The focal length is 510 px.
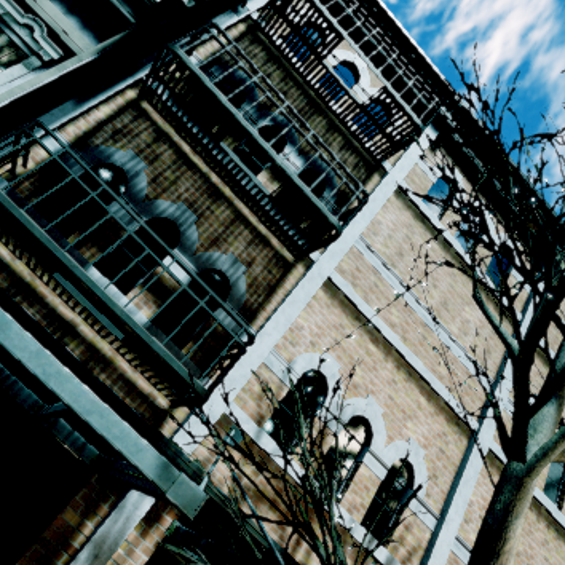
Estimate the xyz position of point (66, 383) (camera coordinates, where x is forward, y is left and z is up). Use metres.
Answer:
(3.50, 1.32, -0.59)

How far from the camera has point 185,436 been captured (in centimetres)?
657

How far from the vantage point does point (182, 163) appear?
24.2 feet

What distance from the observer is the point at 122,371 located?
6.54 meters

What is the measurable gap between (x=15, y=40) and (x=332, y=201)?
4982 mm

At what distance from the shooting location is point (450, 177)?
9.99 metres

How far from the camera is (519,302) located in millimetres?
10121

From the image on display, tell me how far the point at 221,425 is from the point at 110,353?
5.37 ft

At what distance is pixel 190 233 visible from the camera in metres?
7.22

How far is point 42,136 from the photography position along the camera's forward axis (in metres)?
6.50

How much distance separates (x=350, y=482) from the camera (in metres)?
7.63

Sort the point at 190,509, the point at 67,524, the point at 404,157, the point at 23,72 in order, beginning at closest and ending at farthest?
the point at 190,509, the point at 67,524, the point at 23,72, the point at 404,157

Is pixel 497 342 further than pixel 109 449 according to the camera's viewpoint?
Yes

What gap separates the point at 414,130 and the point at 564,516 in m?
7.28

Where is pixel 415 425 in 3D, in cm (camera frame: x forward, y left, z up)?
(830, -214, -219)

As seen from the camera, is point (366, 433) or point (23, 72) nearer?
point (23, 72)

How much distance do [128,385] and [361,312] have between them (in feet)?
11.7

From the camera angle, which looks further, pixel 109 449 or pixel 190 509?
pixel 109 449

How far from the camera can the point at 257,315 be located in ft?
24.5

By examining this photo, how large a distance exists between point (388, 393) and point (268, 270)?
8.88 feet

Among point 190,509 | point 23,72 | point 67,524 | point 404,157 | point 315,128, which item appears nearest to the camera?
point 190,509

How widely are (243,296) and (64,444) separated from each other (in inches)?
104

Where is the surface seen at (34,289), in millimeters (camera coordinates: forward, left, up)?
(6276, 2786, -23)
